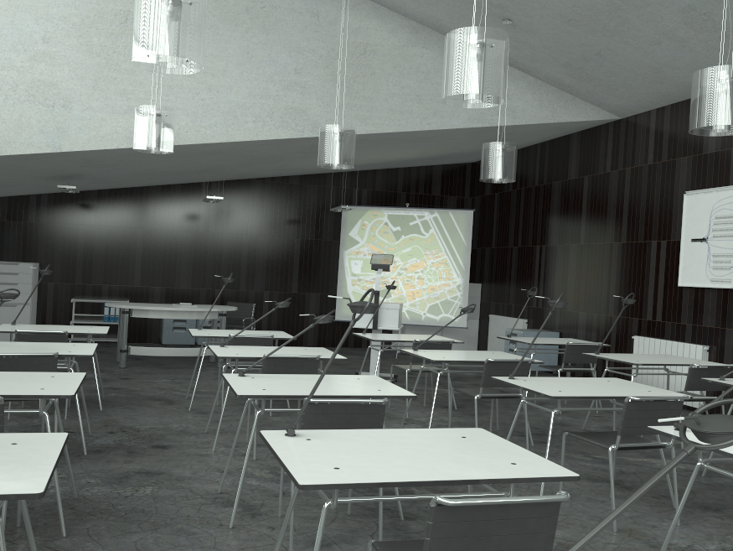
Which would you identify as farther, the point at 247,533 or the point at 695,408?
the point at 695,408

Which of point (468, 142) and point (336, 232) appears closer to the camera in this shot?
point (468, 142)

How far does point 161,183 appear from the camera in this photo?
11052 mm

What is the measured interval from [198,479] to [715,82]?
154 inches

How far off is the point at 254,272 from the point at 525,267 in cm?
419

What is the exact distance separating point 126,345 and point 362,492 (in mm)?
5180

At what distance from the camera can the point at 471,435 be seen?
9.32ft

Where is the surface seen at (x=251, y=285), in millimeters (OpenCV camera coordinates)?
(-1825, 160, 11749)

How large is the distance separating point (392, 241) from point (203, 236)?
295 centimetres

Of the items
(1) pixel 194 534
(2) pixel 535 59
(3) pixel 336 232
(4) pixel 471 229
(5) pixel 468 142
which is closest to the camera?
(1) pixel 194 534

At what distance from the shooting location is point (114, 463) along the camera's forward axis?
14.9 ft

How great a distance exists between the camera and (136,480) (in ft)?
13.8

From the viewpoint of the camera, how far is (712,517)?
415 cm

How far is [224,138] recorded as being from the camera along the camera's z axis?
7.64 metres

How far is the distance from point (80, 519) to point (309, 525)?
1.11 m

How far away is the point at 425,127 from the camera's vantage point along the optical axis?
8299 millimetres

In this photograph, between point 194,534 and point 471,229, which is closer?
point 194,534

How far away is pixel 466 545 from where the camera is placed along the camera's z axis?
197 cm

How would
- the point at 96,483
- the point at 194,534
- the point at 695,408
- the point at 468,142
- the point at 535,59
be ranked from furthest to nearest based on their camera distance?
the point at 468,142 → the point at 535,59 → the point at 695,408 → the point at 96,483 → the point at 194,534

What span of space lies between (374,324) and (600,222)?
3285 mm

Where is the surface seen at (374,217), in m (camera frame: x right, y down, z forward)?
(0.11, -0.89, 11.44)

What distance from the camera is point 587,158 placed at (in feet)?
31.7

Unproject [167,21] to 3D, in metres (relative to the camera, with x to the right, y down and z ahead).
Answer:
(-0.96, -1.23, 3.56)
